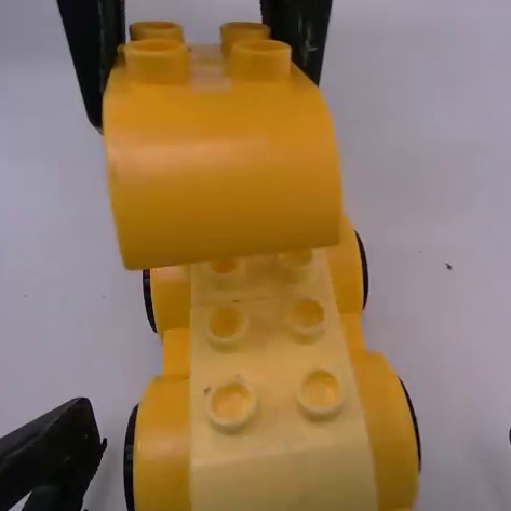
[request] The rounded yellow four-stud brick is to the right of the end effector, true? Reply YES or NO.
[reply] NO
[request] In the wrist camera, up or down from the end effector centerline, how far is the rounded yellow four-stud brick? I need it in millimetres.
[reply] Up: 60mm
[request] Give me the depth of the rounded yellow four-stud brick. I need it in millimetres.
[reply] 58mm
